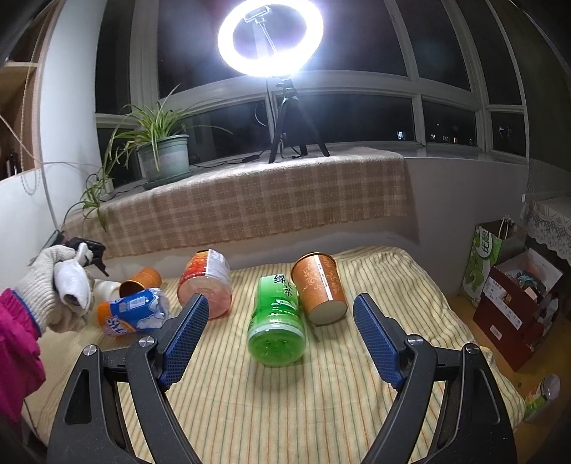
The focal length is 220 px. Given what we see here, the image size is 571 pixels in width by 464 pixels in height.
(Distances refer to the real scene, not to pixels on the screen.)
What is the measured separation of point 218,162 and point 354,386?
110.2 centimetres

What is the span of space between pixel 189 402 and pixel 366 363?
0.661 feet

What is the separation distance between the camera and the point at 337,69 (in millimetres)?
911

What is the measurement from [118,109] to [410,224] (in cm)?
134.2

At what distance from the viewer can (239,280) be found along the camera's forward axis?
0.400 meters

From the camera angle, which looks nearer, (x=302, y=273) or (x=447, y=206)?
(x=302, y=273)

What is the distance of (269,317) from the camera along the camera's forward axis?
0.718ft

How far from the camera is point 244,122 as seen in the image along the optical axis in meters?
1.018

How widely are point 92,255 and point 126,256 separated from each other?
16.0 cm

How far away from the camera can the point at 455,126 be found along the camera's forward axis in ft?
3.275

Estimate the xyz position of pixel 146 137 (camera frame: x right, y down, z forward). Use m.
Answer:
(-0.335, -0.246, 0.428)

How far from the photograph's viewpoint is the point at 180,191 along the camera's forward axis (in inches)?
15.13

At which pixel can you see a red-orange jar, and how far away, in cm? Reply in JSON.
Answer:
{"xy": [207, 282], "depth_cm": 28.5}

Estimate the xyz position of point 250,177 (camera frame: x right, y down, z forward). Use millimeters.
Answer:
(-56, -108, 383)

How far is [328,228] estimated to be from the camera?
43.1 cm

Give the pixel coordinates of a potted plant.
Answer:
(161, 150)

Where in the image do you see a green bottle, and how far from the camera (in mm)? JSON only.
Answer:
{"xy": [277, 321], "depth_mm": 210}

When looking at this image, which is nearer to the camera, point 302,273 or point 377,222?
point 302,273

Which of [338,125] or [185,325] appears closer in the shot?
[185,325]

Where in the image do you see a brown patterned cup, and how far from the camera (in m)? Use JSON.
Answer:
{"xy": [319, 286], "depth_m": 0.265}

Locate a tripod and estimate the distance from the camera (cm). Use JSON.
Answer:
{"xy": [288, 110], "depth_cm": 42.7}

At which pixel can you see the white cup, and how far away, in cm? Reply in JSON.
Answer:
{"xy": [107, 289], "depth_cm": 29.9}

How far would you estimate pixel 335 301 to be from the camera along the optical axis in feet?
0.813
